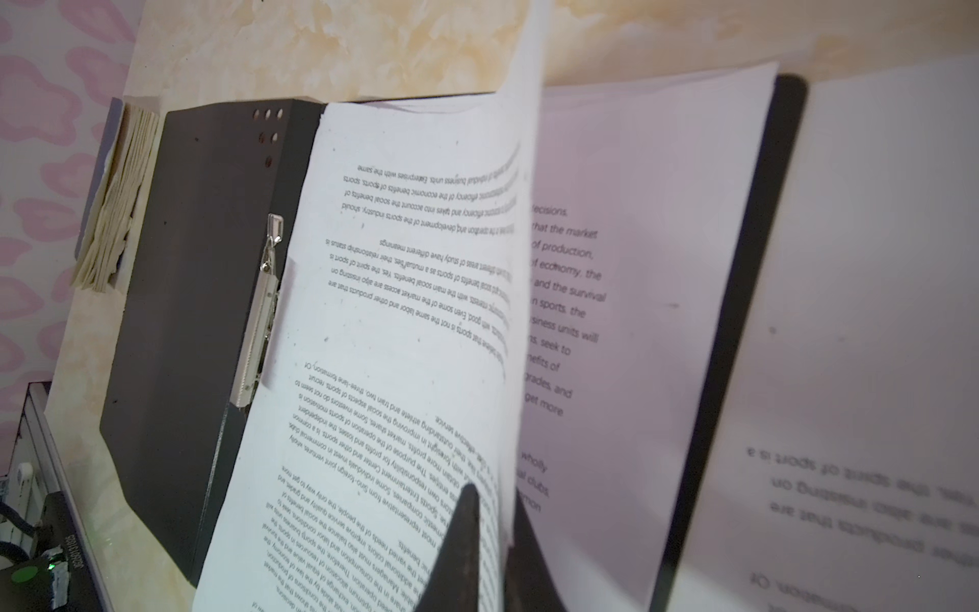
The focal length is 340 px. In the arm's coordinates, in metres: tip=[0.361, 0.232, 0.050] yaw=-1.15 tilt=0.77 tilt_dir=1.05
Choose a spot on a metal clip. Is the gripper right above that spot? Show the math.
Metal clip: at (266, 285)
Going straight down, the gripper lands at: (527, 468)
Gap right in the picture ≈ -0.137 m
Gap up in the picture ≈ 0.071 m
Picture right, in the arm's axes = (cos(yaw), sin(yaw)) = (cos(-1.15), sin(-1.15)) = (0.408, -0.913)
Picture up, in the arm's axes = (-sin(yaw), cos(yaw)) = (0.913, 0.408)
Move = gap right × picture right + gap up × picture up = -0.137 × (0.408, -0.913) + 0.071 × (0.913, 0.408) = (0.009, 0.154) m
Goal = tip + move = (0.361, 0.232) + (0.009, 0.154) = (0.370, 0.386) m
Distance to move = √(0.009² + 0.154²) = 0.154 m
Lined up (within 0.02 m)? 0.154 ≥ 0.02, so no
